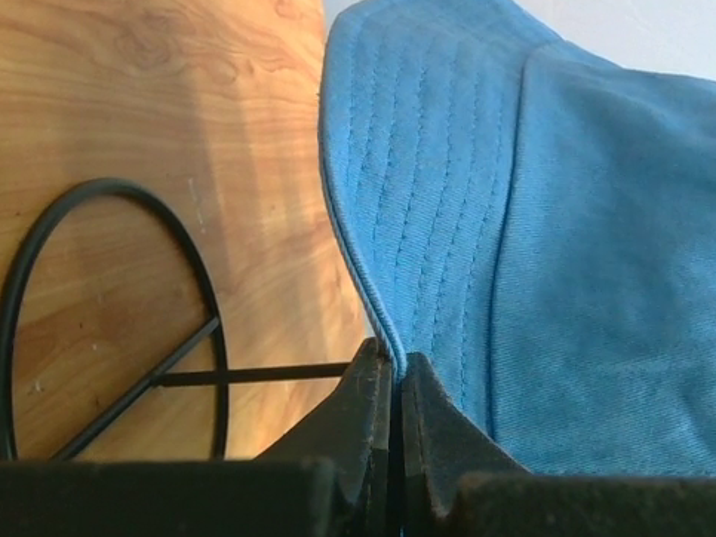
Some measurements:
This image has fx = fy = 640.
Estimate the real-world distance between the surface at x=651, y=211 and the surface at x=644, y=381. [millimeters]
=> 44 millimeters
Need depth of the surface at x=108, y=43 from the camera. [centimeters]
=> 24 centimeters
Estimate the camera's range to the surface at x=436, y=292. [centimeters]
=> 15 centimeters
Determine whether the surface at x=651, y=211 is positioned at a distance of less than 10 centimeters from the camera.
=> no
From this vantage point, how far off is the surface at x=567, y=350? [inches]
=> 6 inches
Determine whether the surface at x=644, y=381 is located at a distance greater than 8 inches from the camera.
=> no
